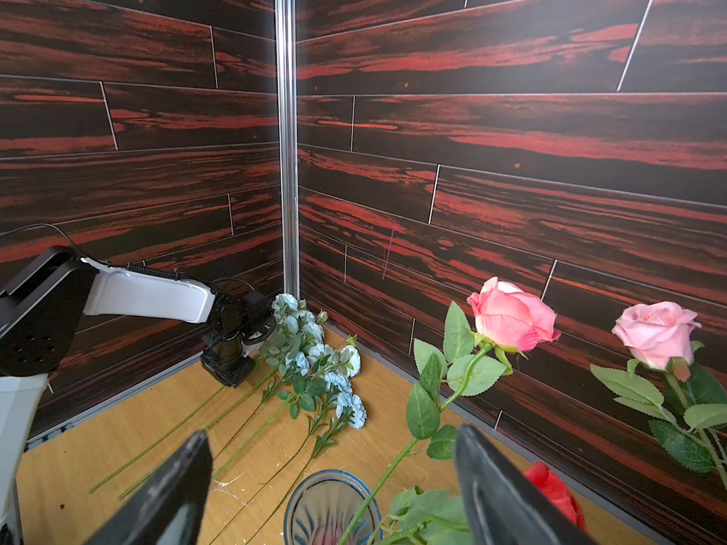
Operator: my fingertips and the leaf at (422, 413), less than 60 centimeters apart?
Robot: yep
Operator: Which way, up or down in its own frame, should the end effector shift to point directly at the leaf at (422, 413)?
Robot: down
